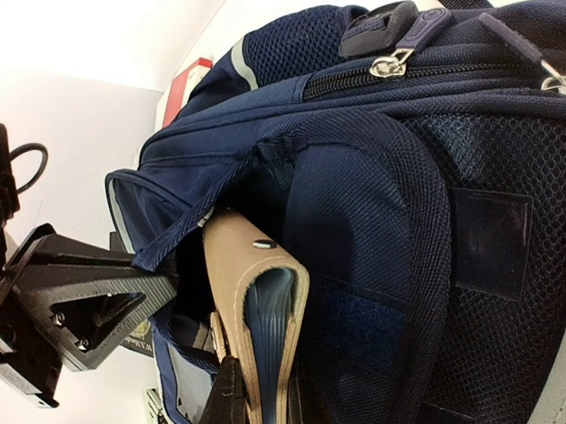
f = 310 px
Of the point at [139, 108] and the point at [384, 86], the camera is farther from the point at [139, 108].
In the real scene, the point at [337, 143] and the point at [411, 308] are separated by 53 millimeters, point to point.
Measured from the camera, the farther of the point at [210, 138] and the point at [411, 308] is the point at [210, 138].
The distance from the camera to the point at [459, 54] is 71 millimeters.
